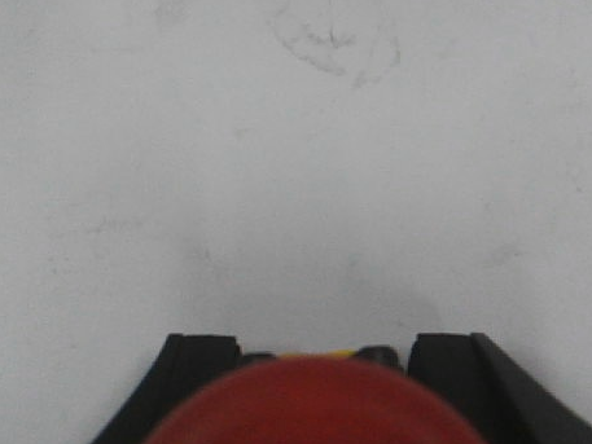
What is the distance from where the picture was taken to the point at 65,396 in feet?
0.446

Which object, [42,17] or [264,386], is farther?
[42,17]

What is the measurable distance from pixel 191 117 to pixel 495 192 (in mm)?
71

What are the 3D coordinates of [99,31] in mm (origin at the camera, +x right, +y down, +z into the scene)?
(-46, -45, 153)

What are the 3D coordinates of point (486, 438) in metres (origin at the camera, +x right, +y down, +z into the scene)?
(0.027, 0.030, 0.090)

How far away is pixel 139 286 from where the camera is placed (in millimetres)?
141

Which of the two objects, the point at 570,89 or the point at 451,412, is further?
the point at 570,89

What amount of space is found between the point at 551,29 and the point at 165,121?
3.62 inches

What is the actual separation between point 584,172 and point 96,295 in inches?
4.35

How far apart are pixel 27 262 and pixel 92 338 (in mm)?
22

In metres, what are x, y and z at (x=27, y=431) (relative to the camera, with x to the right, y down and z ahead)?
(-0.054, 0.043, 0.135)

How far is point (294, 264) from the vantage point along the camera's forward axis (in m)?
0.140

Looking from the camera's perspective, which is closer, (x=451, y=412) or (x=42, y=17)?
(x=451, y=412)

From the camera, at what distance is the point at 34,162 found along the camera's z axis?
0.484 feet

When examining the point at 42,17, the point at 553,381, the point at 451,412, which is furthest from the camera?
the point at 42,17

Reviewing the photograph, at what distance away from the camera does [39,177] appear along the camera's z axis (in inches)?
5.78

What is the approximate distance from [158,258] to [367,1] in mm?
77

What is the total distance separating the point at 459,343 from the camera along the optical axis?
11.5cm

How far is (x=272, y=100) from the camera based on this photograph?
148mm

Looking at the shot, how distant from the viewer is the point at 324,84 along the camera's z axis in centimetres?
14.8

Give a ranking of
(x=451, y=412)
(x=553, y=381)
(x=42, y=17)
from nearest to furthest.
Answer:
(x=451, y=412) < (x=553, y=381) < (x=42, y=17)

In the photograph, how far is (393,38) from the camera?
150 mm

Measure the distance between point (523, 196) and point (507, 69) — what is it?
0.030 meters
